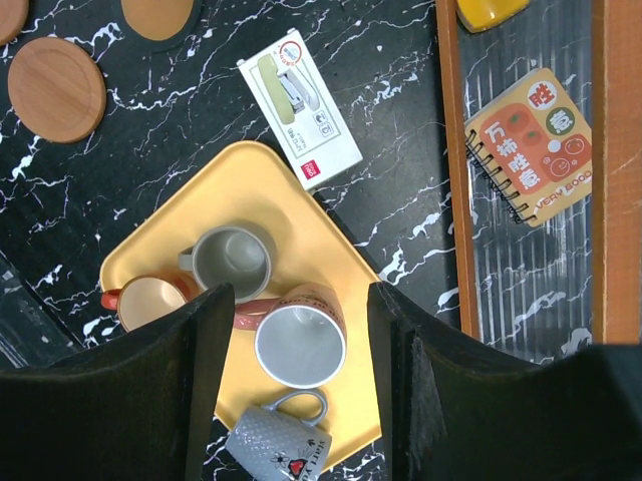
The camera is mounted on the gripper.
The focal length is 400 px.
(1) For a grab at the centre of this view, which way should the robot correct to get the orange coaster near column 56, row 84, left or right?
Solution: left
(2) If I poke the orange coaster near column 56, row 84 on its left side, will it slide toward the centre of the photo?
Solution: yes
